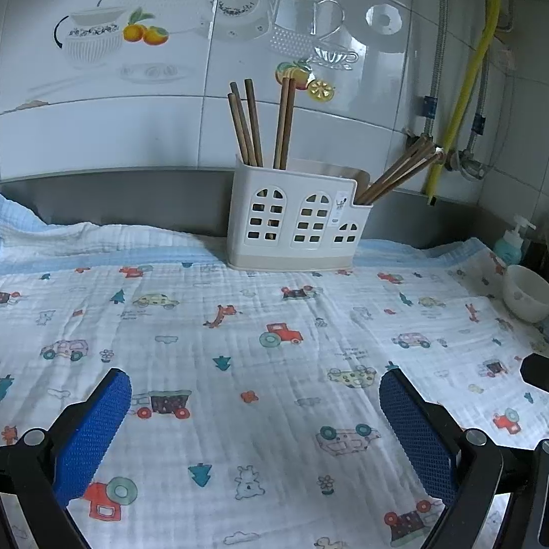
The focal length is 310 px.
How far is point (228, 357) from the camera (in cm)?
28.0
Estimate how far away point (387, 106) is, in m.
0.439
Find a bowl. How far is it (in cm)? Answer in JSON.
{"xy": [518, 284], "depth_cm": 42.1}
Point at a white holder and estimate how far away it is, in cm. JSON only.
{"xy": [295, 218], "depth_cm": 38.3}
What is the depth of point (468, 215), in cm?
58.6
